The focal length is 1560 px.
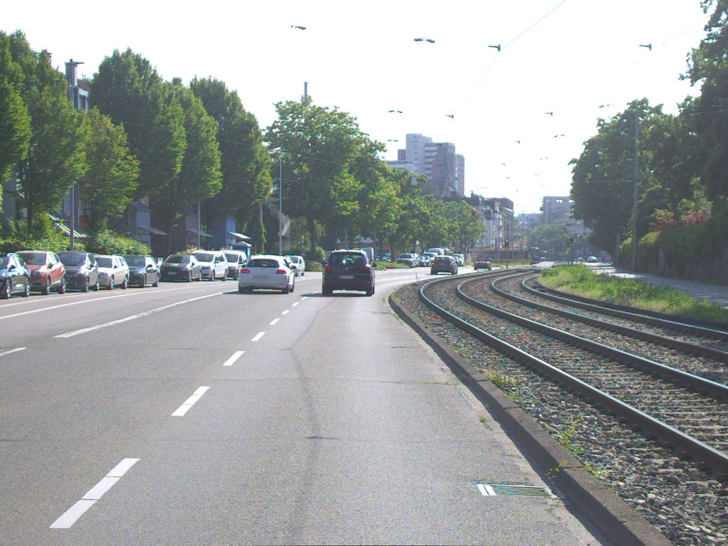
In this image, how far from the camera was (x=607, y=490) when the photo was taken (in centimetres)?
968

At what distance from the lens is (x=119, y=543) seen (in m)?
8.27

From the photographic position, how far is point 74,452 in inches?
472

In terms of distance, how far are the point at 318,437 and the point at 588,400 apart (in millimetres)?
4918

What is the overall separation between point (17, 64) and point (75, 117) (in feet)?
35.2

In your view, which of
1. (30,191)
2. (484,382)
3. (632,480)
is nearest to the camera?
(632,480)

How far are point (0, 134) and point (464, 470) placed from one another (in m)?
50.0

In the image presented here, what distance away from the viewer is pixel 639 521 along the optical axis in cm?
856

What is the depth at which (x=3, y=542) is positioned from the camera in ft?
27.2

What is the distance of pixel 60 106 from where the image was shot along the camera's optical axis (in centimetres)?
6971

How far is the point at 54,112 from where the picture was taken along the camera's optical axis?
231ft

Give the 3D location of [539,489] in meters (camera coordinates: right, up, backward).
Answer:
(1.19, -1.46, -10.58)

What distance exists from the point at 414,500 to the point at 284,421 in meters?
4.52

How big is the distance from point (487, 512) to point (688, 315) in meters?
28.3

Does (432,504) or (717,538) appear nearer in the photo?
(717,538)

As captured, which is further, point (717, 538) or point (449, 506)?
point (449, 506)

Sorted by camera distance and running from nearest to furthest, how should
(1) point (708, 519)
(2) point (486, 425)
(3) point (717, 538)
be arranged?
(3) point (717, 538)
(1) point (708, 519)
(2) point (486, 425)

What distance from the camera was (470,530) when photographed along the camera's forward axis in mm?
8750

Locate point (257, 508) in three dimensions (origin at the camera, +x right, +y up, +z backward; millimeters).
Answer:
(-638, -1406, -9370)

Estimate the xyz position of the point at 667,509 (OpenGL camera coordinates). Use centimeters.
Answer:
(180, -139, -927)

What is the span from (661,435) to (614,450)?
4.26ft

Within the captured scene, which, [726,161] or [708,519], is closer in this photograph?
[708,519]

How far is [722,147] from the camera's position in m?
76.2
